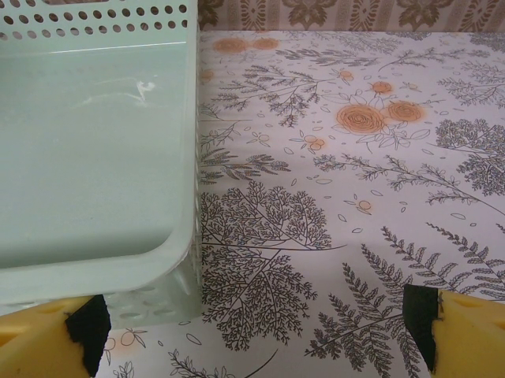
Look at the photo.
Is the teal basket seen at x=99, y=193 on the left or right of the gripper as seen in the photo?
left
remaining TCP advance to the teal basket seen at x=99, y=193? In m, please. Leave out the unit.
0.12
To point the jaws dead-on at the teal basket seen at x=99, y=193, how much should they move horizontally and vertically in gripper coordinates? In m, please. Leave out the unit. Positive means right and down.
-0.11, 0.02
